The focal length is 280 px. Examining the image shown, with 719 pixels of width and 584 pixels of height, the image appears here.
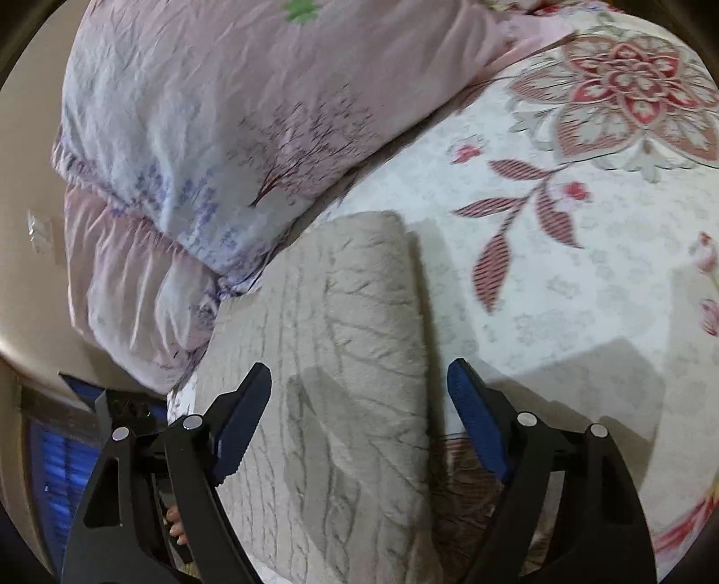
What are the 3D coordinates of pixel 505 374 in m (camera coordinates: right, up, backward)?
(0.064, -0.036, -0.105)

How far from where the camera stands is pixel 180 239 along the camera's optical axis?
0.28 meters

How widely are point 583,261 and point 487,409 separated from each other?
78 mm

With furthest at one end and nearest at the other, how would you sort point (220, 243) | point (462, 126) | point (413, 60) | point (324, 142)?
point (220, 243), point (324, 142), point (462, 126), point (413, 60)

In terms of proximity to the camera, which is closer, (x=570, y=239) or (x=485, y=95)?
(x=570, y=239)

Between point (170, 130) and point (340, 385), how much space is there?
0.759 ft

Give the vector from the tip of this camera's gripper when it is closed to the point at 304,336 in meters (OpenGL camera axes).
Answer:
(-0.032, 0.011, -0.025)

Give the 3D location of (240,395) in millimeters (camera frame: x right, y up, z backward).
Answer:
(-43, -38, -90)

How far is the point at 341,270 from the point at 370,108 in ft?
0.40

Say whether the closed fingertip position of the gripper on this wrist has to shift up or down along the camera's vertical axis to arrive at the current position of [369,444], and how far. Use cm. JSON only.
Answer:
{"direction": "down", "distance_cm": 2.7}

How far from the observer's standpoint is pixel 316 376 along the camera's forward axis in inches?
5.37

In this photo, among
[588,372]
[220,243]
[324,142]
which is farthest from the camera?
[220,243]

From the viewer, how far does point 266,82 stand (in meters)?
0.14

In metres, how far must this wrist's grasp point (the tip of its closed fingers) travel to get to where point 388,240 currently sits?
0.07

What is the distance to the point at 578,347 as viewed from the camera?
0.278ft

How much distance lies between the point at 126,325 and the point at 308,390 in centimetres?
40.6

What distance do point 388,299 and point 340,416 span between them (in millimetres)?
60

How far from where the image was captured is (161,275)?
31.4cm

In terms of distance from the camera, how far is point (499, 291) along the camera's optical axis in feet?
0.39

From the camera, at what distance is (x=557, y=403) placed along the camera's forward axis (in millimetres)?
84

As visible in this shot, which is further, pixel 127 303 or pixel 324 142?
pixel 127 303

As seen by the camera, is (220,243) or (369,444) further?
(220,243)

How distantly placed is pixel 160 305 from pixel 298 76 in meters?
0.35

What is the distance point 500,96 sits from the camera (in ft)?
0.47

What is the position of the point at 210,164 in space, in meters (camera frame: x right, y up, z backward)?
(-0.126, 0.108, -0.191)

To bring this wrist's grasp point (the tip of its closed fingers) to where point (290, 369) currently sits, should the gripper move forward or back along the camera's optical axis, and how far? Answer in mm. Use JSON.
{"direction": "forward", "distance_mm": 22}

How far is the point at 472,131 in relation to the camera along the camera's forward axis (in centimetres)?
15.5
